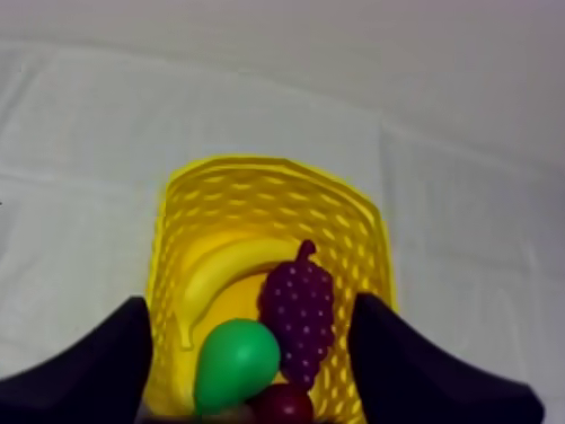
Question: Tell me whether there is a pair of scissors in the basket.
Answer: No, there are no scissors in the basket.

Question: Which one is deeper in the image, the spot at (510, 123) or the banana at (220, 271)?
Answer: The spot at (510, 123)

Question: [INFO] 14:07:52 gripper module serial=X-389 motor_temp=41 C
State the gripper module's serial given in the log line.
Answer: X-389

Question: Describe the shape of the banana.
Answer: The banana is long and curved, with narrow ends.

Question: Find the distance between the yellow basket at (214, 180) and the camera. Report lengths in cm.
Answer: 34.0 centimeters

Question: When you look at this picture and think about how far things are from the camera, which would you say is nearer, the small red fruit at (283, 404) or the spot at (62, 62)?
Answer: The small red fruit at (283, 404)

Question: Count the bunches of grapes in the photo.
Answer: One bunch

